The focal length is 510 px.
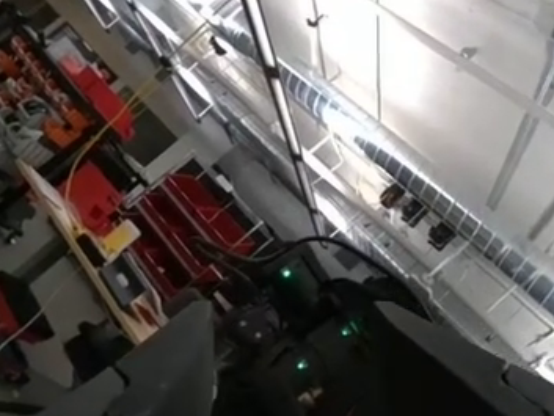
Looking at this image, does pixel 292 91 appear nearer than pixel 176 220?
Yes

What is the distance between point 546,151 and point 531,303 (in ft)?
3.584

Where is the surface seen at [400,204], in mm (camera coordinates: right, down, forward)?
(1017, -20, 4275)

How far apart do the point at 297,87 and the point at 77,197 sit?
216.6 centimetres

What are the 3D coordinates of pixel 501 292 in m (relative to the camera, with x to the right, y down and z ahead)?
(1.709, 0.652, 3.936)

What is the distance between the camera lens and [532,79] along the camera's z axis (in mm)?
2737

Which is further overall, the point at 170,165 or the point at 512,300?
the point at 170,165

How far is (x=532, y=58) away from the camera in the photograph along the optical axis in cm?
264.7

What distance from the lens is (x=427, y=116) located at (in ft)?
12.049

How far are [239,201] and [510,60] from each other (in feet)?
9.162

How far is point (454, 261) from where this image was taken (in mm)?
4058

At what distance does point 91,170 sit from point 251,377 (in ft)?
8.625

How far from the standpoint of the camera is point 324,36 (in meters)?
4.008

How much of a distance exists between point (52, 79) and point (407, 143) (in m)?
2.572

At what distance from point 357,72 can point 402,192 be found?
103.8cm

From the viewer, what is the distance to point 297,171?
476.6 cm

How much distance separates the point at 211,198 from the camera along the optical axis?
5028 mm

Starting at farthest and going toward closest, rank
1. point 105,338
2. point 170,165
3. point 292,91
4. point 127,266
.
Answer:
1. point 170,165
2. point 292,91
3. point 105,338
4. point 127,266

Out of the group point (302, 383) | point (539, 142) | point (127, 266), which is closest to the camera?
point (302, 383)

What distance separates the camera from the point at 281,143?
4.891 m

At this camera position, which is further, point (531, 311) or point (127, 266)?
point (531, 311)

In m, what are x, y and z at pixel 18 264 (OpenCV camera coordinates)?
(-1.597, 0.347, 3.021)

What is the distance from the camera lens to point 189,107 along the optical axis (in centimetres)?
516.4
